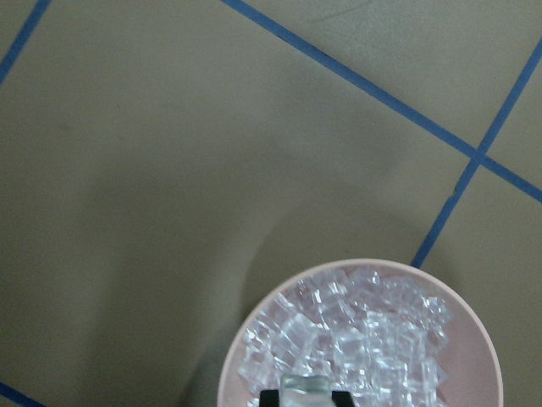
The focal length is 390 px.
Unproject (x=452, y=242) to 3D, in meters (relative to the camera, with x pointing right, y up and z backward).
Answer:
(0.171, -0.038, -0.371)

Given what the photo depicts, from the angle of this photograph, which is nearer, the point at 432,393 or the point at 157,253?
the point at 432,393

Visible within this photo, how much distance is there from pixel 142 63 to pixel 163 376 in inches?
11.14

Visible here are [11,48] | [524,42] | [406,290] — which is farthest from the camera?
[524,42]

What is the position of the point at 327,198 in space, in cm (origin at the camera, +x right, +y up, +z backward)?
(5.1, 0.3, -36.2)

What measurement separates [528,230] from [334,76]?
0.777ft

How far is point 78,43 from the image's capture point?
0.344m

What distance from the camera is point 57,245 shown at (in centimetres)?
34.9

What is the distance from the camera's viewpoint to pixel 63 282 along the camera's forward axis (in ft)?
1.150

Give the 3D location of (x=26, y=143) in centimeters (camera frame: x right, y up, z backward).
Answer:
(-21.6, 5.2, -34.4)

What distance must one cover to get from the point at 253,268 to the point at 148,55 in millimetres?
213

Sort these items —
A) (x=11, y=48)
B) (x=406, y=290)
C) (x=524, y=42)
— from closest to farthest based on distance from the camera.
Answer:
(x=406, y=290)
(x=11, y=48)
(x=524, y=42)

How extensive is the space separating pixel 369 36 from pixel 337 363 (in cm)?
28.6

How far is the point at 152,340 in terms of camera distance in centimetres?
35.7

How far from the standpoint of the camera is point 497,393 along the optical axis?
0.910 ft

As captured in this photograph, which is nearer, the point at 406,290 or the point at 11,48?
the point at 406,290

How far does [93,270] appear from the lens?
0.352 m

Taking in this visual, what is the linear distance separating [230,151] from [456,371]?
26.5 cm

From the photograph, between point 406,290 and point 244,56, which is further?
point 244,56

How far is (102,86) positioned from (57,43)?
0.175 feet

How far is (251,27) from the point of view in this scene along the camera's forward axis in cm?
35.3

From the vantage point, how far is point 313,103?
0.358m

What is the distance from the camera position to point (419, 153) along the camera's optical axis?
366mm
